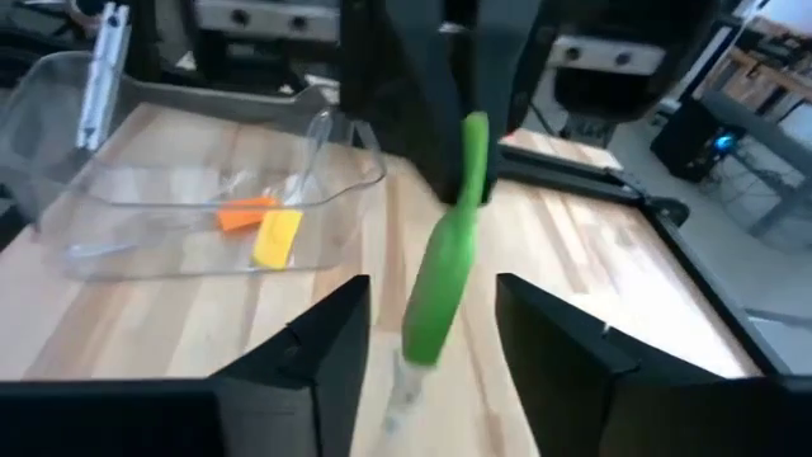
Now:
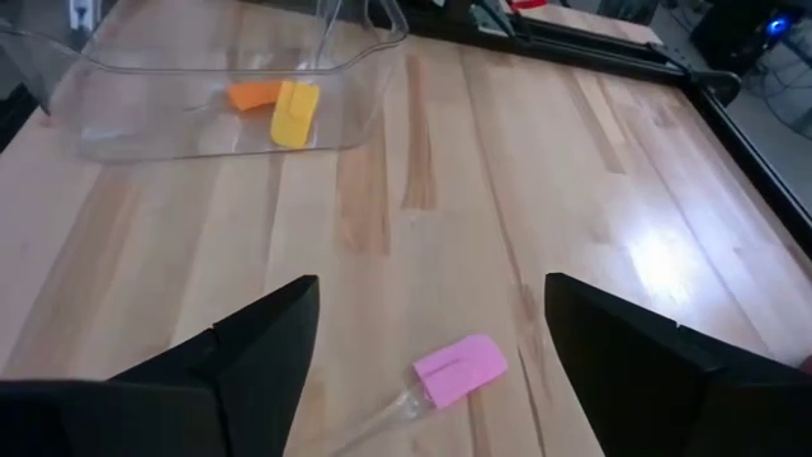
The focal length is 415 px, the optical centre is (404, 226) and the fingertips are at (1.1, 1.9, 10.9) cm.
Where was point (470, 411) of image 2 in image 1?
out of view
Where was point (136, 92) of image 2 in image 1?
[127, 215]
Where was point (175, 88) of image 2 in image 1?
[166, 214]
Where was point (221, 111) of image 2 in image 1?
[208, 228]
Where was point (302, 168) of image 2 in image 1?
[280, 286]
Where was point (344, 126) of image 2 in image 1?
[322, 250]
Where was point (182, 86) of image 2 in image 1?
[173, 214]
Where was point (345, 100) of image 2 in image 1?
[325, 228]
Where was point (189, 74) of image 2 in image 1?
[182, 208]
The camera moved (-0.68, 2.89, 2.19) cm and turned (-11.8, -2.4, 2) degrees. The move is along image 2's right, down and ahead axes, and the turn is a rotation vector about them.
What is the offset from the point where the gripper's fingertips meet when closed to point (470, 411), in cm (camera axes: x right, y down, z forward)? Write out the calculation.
In image 1: out of view, so can't triangulate
Depth ≈ 25.3 cm
Right of the camera = (x - centre x) · depth / focal length = (470 - 404) · 25.3 / 415 = 4.0 cm
Down from the camera = (y - centre y) · depth / focal length = (411 - 226) · 25.3 / 415 = 11.3 cm
Offset = (right, down, depth) - fingertips = (4.0, 11.3, 25.3) - (1.1, 1.9, 10.9) = (2.9, 9.4, 14.4) cm
Between the fingers? no
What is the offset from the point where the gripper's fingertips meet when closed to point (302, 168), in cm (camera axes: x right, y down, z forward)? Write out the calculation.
In image 1: (280, 286)
Lens distortion: small
Without the rotation = (280, 286) rotated by (11.8, 2.4, -2) degrees = (300, 204)
Parallax in y = 204 - 168 = 36 px
Pixels from centre = 204 - 226 = -22 px
Depth = (focal length · move down - pixels from centre · move ahead) / parallax = (415 · 2.89 - (-22) · 2.19) / 36 = (1199.35 - (-48.18)) / 36 = 1247.53 / 36 = 34.7 cm
Right of the camera = (x - centre x) · depth / focal length = (302 - 404) · 34.7 / 415 = -8.5 cm
Down from the camera = (y - centre y) · depth / focal length = (168 - 226) · 34.7 / 415 = -4.8 cm
Offset = (right, down, depth) - fingertips = (-8.5, -4.8, 34.7) - (1.1, 1.9, 10.9) = (-9.6, -6.7, 23.8) cm
Between the fingers? no
